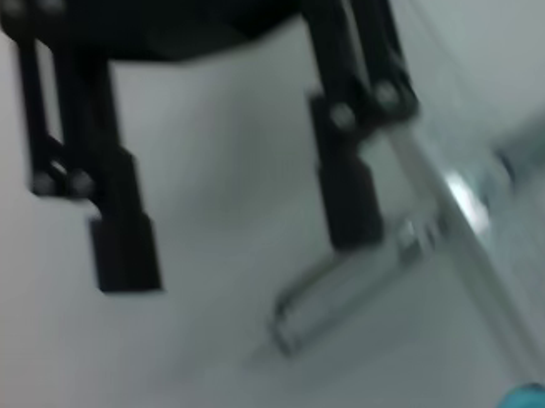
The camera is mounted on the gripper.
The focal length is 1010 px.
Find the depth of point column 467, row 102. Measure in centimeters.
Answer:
31.5
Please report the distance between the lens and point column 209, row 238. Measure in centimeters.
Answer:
31.9
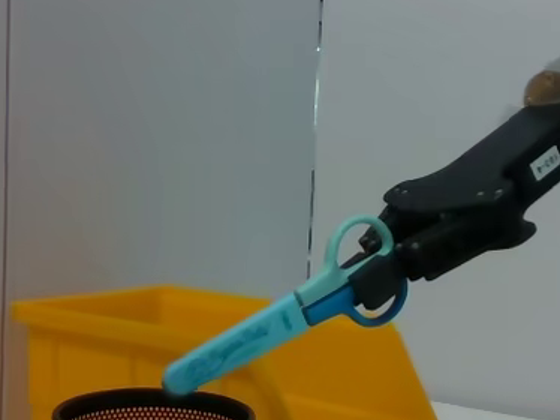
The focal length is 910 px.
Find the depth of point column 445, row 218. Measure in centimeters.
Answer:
39.3
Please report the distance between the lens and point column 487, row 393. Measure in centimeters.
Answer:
84.3
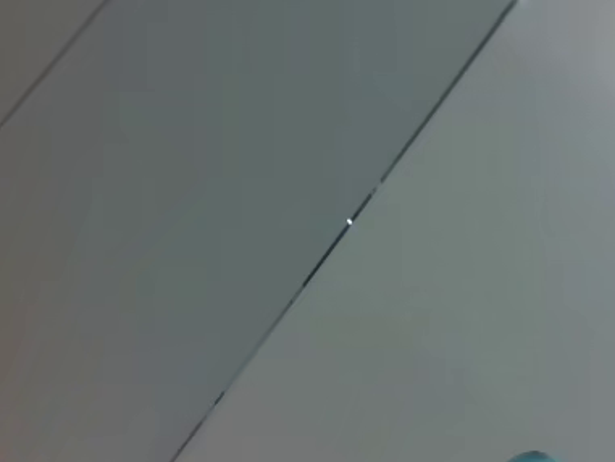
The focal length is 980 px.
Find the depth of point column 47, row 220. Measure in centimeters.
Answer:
56.4
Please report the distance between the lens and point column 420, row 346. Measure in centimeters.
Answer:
83.2
